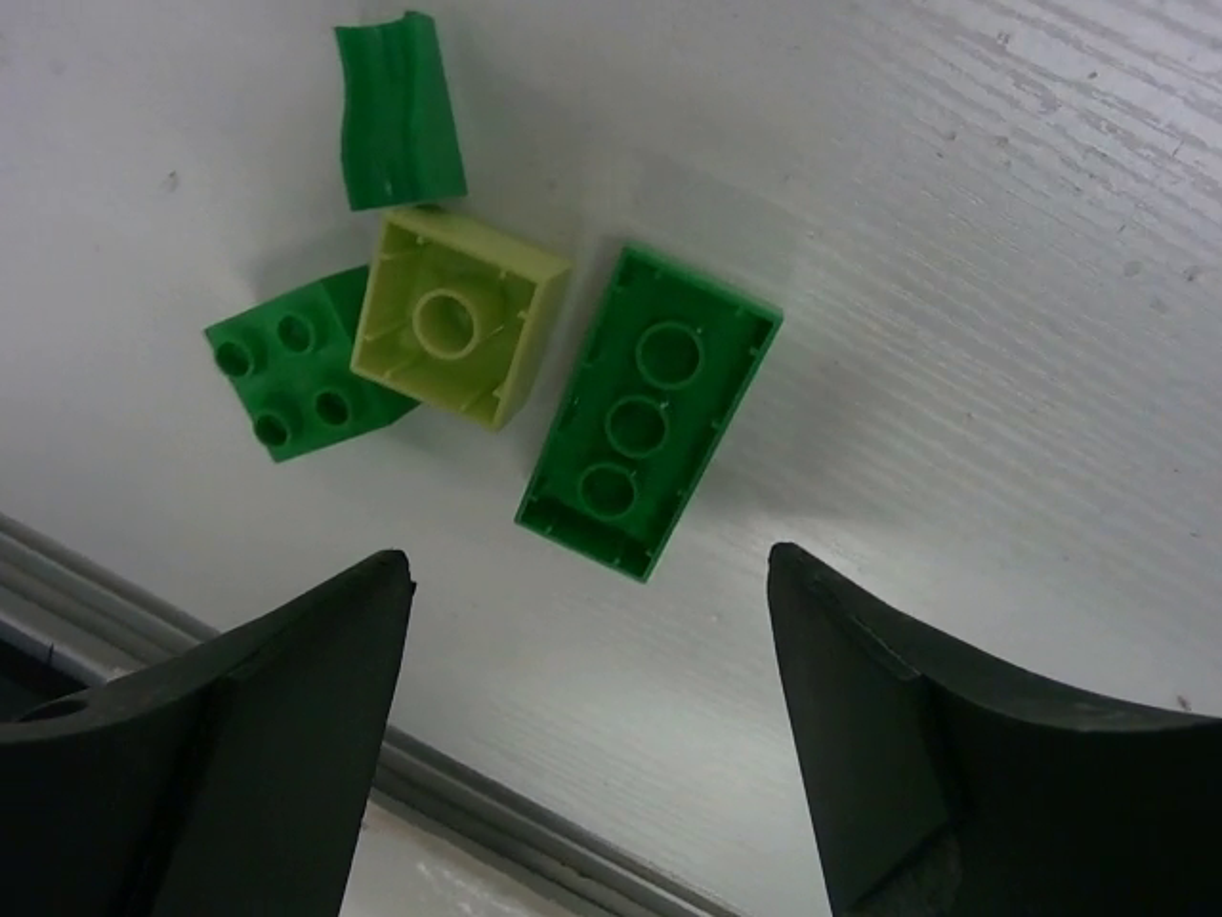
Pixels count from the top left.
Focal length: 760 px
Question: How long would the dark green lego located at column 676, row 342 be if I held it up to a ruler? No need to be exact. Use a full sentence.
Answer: The span of the dark green lego located at column 676, row 342 along its longest direction is 0.06 metres.

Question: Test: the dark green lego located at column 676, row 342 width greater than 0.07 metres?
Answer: No

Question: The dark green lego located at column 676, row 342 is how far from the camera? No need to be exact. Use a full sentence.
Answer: The depth of the dark green lego located at column 676, row 342 is 0.14 metres.

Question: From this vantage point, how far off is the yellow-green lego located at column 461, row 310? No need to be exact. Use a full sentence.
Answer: In this image, the depth of the yellow-green lego located at column 461, row 310 is roughly 0.14 metres.

